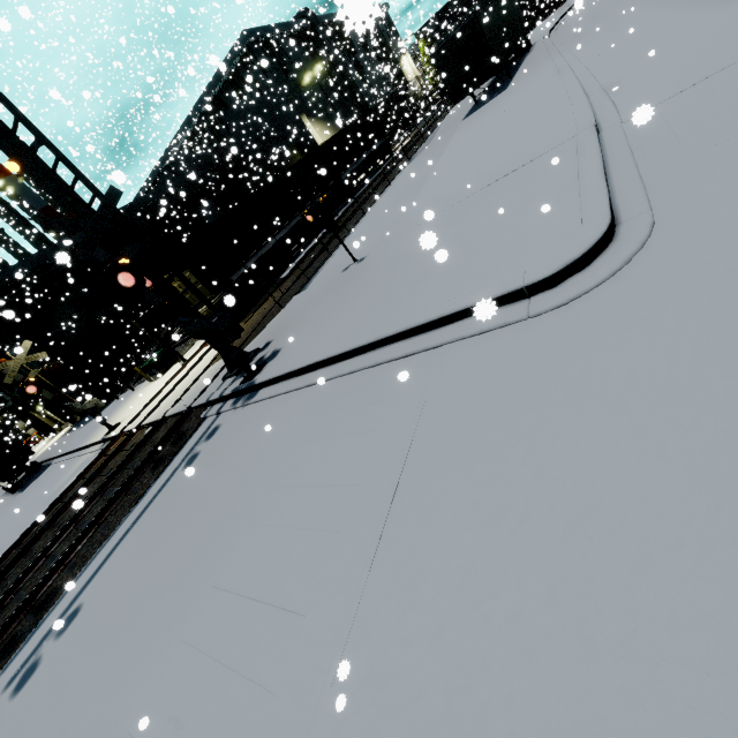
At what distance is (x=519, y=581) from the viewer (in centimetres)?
261

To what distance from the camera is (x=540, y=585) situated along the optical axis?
2514 mm

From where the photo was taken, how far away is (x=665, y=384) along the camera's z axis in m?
2.99

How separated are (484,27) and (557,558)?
2547 cm

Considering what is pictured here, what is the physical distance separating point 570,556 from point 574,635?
0.47 meters

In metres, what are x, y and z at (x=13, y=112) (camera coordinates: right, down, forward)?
(-7.68, -5.54, 7.96)

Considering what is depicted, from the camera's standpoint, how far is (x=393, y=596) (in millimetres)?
3105

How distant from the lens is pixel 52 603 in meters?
7.47

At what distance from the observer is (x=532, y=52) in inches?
989

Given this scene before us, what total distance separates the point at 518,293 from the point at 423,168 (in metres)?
17.1

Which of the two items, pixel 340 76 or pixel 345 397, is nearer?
pixel 345 397

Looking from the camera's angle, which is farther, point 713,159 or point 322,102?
point 322,102

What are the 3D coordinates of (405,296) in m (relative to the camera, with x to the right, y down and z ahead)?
(0.70, -1.38, 7.08)

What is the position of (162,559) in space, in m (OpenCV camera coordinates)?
(-3.38, 3.12, 6.02)

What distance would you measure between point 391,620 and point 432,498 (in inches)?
42.5

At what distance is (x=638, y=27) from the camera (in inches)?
499

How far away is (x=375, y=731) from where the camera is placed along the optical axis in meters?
2.49

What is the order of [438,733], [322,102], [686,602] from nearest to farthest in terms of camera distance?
[686,602] → [438,733] → [322,102]

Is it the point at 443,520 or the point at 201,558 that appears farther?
the point at 201,558

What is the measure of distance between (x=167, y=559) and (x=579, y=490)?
6120mm

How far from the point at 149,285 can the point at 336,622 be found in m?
8.78

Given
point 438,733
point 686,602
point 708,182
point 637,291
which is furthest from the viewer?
point 708,182

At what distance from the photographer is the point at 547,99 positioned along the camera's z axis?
11898 millimetres
